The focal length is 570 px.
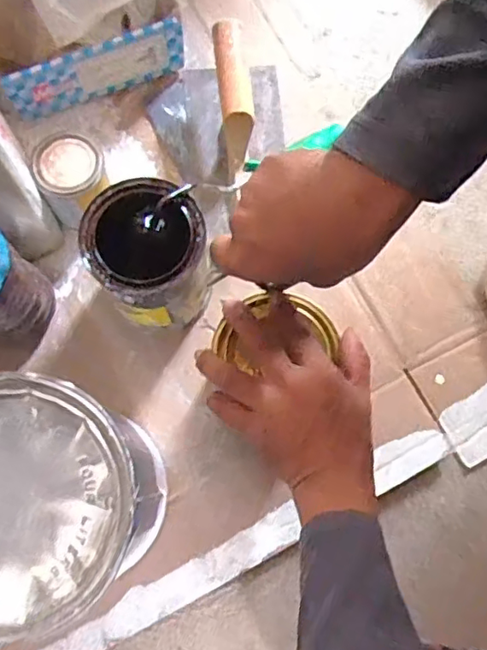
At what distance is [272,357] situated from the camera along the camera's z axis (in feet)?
1.438

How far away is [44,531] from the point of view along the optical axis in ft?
1.169

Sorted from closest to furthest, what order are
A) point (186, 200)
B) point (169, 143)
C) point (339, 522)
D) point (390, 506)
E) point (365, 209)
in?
point (365, 209), point (339, 522), point (186, 200), point (390, 506), point (169, 143)

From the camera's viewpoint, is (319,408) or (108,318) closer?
(319,408)

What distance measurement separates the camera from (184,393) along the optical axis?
582 millimetres

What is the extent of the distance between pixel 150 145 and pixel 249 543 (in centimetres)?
44.2

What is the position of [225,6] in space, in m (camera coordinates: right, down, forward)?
(-0.022, -0.389, 0.697)

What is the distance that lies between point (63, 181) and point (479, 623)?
0.577 metres

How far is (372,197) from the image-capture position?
28.9cm

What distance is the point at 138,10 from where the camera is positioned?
0.601m

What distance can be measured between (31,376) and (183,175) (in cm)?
34.6

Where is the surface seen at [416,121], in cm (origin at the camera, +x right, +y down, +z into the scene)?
(8.3, -9.8, 27.4)

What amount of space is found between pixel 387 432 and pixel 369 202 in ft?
1.084

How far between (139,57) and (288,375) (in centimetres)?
43.3

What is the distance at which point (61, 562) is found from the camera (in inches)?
13.80

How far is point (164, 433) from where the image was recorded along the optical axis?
56.8 cm

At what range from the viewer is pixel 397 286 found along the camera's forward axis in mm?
625

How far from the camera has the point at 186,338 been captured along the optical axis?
0.596 meters

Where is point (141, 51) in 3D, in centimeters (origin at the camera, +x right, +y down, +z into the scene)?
(-11.4, -30.5, 63.6)

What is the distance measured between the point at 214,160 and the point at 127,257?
0.492ft

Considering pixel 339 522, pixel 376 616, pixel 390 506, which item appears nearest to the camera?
pixel 376 616

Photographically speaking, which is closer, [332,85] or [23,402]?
[23,402]

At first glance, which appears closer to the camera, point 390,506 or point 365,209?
point 365,209
